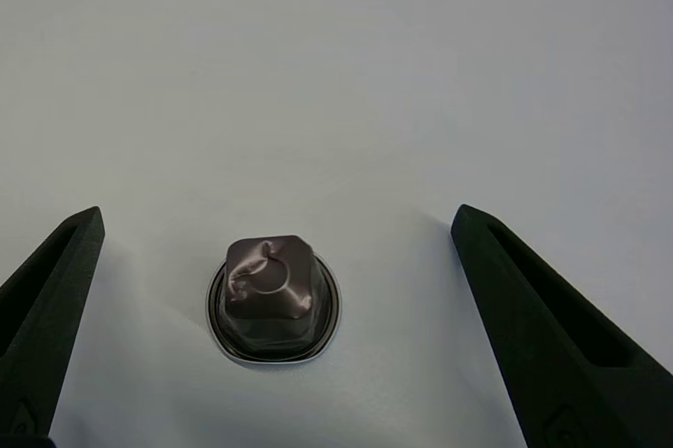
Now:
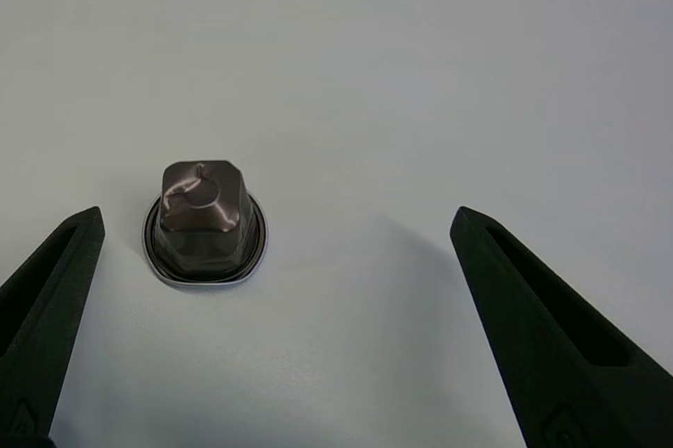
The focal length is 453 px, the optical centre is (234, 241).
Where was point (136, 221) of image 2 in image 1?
[198, 290]
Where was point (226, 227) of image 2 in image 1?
[298, 313]
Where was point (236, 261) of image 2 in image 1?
[307, 340]
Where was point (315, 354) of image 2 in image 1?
[401, 443]
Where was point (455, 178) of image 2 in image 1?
[555, 228]
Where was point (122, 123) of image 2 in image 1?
[181, 183]
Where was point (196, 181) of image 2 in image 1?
[263, 262]
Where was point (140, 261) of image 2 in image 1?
[205, 335]
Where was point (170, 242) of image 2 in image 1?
[236, 326]
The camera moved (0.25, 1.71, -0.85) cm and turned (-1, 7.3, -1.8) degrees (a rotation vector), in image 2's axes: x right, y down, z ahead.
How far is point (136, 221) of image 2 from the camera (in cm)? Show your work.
Match in image 1: (198, 290)
Lens distortion: small
With the camera's turn undone = (198, 290) rotated by (1, -7.3, 1.8) degrees = (138, 281)
Parallax in y = 281 - 221 = 60 px
Pixels from centre = 281 - 241 = 40 px
Depth = (focal length * move down - pixels from centre * move ahead) / parallax = (453 * 1.71 - 40 * (-0.85)) / 60 = (774.63 - (-34)) / 60 = 808.63 / 60 = 13.5 cm
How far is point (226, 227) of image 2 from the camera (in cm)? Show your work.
Match in image 1: (298, 313)
Lens distortion: small
With the camera's turn undone = (298, 313) rotated by (1, -7.3, 1.8) degrees = (238, 305)
Parallax in y = 305 - 227 = 78 px
Pixels from centre = 305 - 241 = 64 px
Depth = (focal length * move down - pixels from centre * move ahead) / parallax = (453 * 1.71 - 64 * (-0.85)) / 78 = (774.63 - (-54.4)) / 78 = 829.03 / 78 = 10.6 cm
